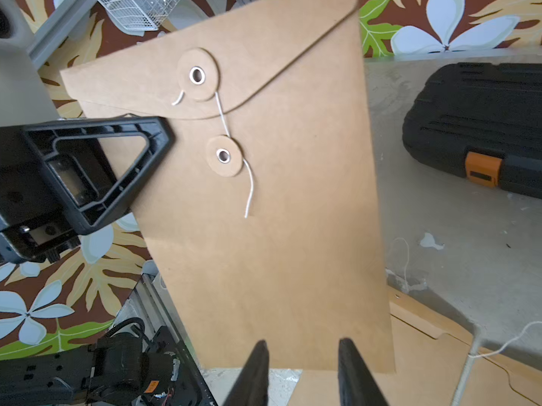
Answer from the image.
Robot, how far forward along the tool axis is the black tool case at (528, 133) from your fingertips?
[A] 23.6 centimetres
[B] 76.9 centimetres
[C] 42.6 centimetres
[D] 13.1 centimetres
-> [A]
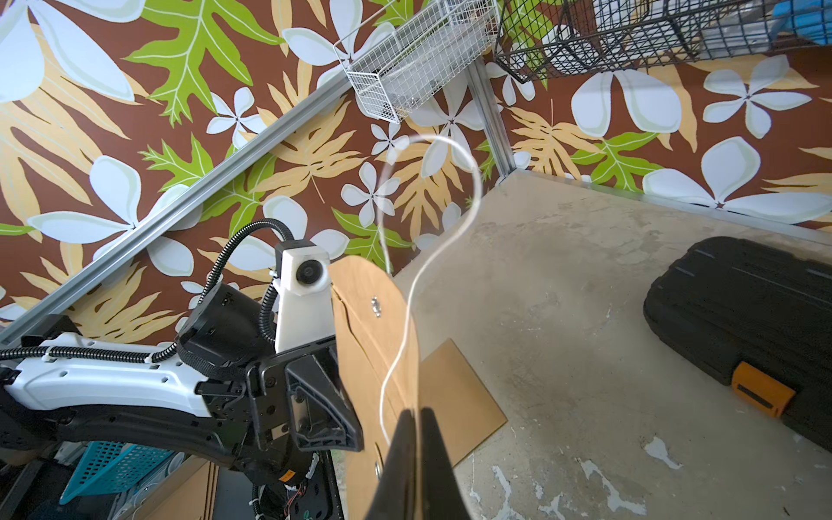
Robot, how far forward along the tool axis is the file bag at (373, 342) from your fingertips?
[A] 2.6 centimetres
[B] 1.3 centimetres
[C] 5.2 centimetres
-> [C]
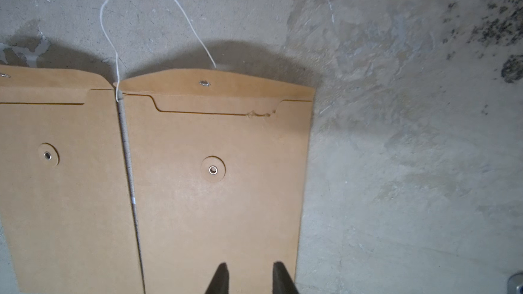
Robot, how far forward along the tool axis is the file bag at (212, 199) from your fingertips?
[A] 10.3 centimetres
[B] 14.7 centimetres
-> [A]
